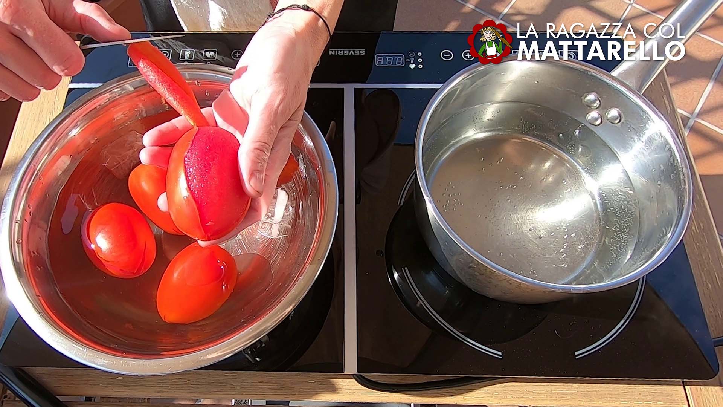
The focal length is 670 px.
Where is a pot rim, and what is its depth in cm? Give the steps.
Pixel: (527, 279)
Opposite edges: (414, 143), (690, 214)
Size in the image = √((690 − 414)² + (214 − 143)²) = 285 px
Actual size ≈ 20.3 cm
Depth = focal length × actual size / size in the image = 670 × 20.3 / 285 = 47.7 cm
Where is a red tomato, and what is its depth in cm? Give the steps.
Pixel: (206, 184)
Opposite edges: (203, 128), (209, 240)
Size in the image = √((209 − 203)² + (240 − 128)²) = 112 px
Actual size ≈ 7.4 cm
Depth = focal length × actual size / size in the image = 670 × 7.4 / 112 = 44.3 cm
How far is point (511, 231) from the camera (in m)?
0.555
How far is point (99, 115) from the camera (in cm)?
52.5
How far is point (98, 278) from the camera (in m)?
0.494
